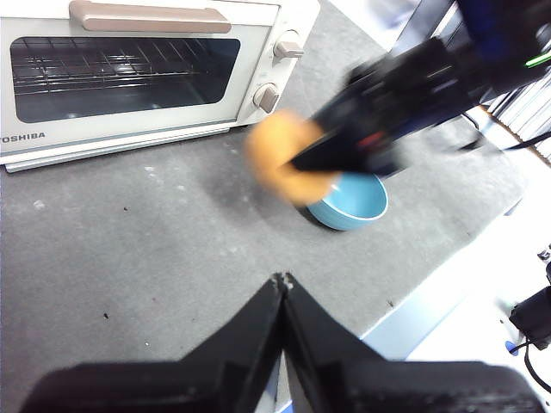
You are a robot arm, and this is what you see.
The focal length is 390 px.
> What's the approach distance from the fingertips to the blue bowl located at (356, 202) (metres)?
0.417 m
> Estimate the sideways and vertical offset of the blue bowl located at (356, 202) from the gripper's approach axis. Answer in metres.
0.106 m to the right, then 0.118 m down
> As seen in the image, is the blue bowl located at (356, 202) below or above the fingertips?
Above
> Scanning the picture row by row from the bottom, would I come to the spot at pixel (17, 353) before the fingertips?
Yes
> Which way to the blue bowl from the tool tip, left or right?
Right
